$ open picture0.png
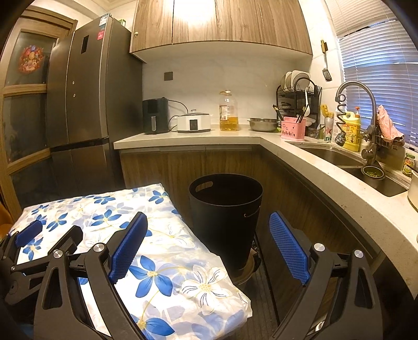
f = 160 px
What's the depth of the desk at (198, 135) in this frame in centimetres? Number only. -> 104.1
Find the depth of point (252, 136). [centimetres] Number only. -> 94.0
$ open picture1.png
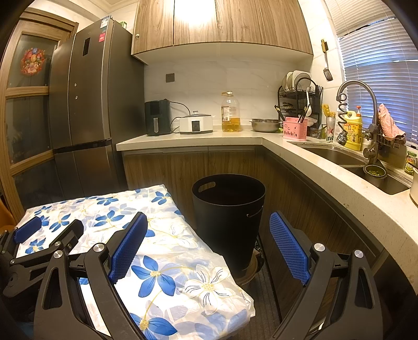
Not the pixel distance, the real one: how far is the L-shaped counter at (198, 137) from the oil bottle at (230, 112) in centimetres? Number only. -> 43.3
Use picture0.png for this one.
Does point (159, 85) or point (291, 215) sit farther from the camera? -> point (159, 85)
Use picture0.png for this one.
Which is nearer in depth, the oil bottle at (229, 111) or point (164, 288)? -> point (164, 288)
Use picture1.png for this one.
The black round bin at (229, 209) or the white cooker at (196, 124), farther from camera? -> white cooker
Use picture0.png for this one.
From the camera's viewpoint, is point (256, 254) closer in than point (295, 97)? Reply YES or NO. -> YES
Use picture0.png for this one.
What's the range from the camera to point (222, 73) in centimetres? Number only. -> 130.5
